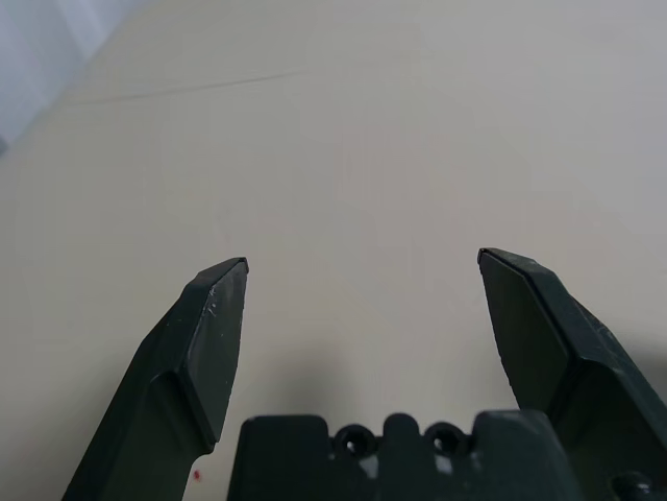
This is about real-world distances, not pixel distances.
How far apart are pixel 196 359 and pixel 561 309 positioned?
0.253 ft

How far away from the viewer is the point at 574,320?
0.084 metres

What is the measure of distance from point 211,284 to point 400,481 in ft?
0.206

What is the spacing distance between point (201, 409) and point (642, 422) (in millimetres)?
79

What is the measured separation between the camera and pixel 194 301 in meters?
0.094

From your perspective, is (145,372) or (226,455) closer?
(145,372)

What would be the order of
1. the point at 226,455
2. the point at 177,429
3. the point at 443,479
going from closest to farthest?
the point at 443,479 < the point at 177,429 < the point at 226,455

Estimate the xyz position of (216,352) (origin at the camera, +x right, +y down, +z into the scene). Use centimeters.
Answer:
(-2.7, 2.3, 9.5)

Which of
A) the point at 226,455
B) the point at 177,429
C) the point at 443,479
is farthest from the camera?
the point at 226,455

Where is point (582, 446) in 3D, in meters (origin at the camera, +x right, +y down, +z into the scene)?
(0.048, 0.037, 0.079)

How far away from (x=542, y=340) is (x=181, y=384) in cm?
7.4

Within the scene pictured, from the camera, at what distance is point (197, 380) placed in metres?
0.083

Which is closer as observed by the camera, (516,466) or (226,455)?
(516,466)

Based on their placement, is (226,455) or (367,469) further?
(226,455)

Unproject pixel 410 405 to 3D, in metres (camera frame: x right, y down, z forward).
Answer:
(0.032, 0.064, 0.172)

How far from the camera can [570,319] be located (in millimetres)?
84

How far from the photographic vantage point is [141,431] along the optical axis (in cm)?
7.0

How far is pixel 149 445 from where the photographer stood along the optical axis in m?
0.072

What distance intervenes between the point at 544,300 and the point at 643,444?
0.105 ft

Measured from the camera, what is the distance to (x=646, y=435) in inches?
2.56

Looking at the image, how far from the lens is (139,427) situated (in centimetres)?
7.0

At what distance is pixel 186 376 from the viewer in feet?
0.257

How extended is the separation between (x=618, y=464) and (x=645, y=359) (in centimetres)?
14.0
